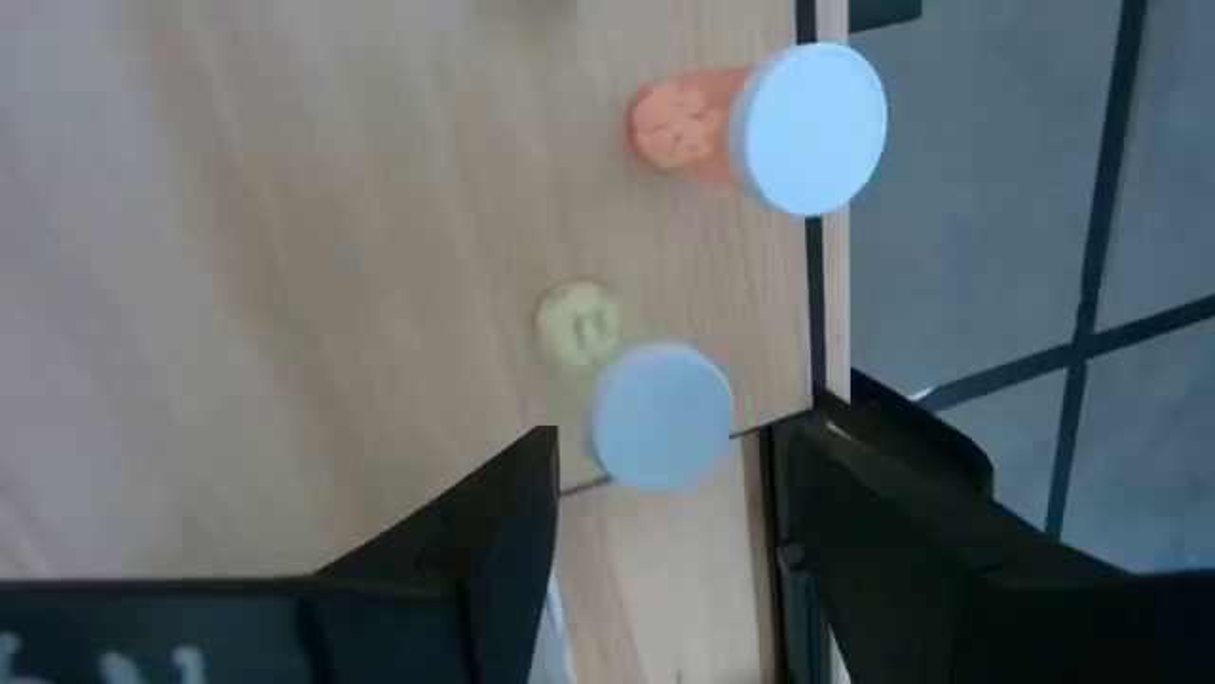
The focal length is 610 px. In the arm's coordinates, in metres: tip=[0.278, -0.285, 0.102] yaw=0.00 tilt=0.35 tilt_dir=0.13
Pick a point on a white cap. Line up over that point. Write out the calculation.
White cap: pixel (807, 113)
Where the gripper would land: (673, 449)
Gap right in the image ≈ 0.018 m
Gap up in the image ≈ 0.056 m
Image right, in the arm's axes = (cos(yaw), sin(yaw)) = (cos(0.00), sin(0.00)) = (1.000, 0.000)
Image up, in the arm's axes = (-sin(yaw), cos(yaw)) = (0.000, 1.000)
Move = gap right × image right + gap up × image up = 0.018 × (1.000, 0.000) + 0.056 × (0.000, 1.000) = (0.018, 0.056) m
New position = tip + move = (0.278, -0.285) + (0.018, 0.056) = (0.296, -0.229) m
Length of the move = √(0.018² + 0.056²) = 0.059 m
Lined up already (within 0.02 m)? 0.059 ≥ 0.02, so no
